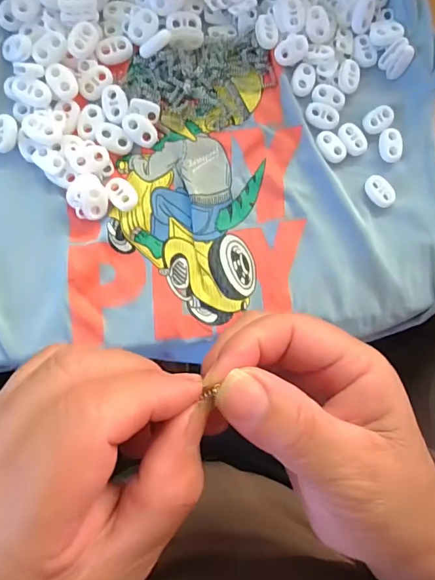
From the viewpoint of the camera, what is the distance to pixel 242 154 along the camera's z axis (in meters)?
0.26

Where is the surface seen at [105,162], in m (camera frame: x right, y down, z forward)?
(-0.067, -0.078, 0.250)

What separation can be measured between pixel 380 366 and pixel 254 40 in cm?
21.7

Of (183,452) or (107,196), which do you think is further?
(107,196)

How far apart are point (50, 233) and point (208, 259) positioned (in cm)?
9.4

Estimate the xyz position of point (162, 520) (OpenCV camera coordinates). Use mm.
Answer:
(-17, 71, 134)

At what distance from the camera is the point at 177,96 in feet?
0.83

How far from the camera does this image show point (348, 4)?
25.6 cm

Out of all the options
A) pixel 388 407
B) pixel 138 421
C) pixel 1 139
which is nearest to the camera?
pixel 138 421

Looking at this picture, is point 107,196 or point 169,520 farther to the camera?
point 107,196

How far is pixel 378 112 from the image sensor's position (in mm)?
261

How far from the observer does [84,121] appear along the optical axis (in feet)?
0.82

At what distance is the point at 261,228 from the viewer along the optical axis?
25.8 centimetres

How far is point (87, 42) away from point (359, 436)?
0.26 meters

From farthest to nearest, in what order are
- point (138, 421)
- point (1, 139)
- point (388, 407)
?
point (1, 139), point (388, 407), point (138, 421)

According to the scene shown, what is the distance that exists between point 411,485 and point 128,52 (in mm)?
273

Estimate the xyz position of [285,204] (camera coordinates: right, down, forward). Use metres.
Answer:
(0.044, -0.055, 0.259)

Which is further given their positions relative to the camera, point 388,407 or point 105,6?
point 105,6

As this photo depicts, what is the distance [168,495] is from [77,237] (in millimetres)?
168

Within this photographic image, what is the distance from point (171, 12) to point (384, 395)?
0.828 feet

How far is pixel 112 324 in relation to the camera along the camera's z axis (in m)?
0.25

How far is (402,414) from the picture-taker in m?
0.16

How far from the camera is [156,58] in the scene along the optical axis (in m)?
0.25
